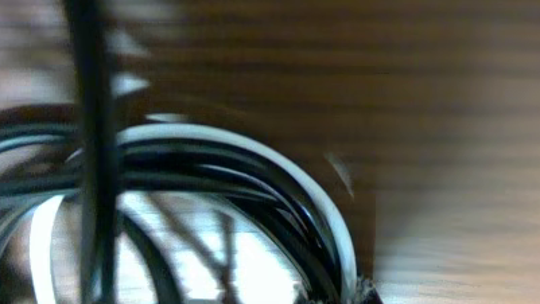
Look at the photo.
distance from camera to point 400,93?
7.2 cm
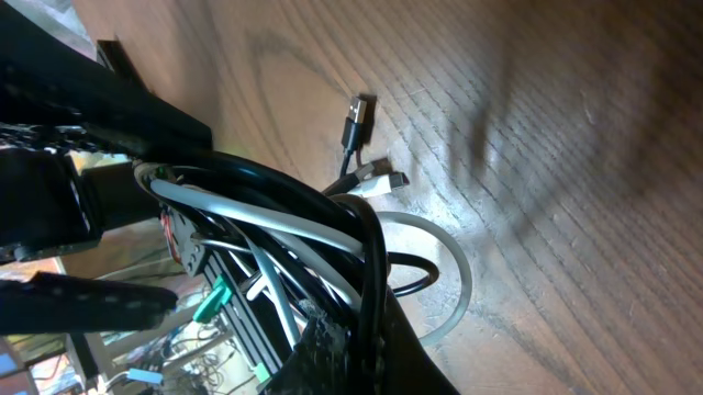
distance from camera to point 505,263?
16.9 cm
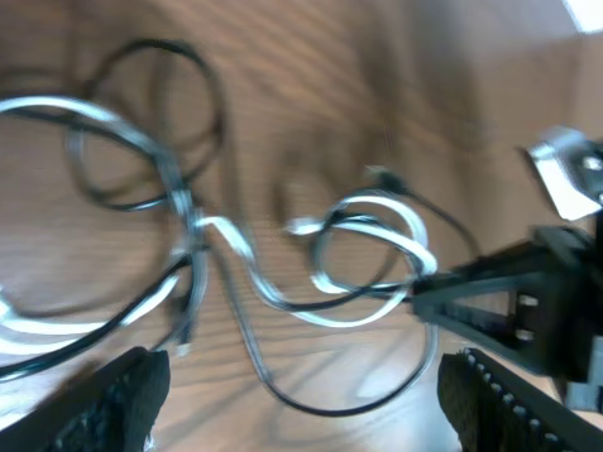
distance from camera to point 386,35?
34.2 cm
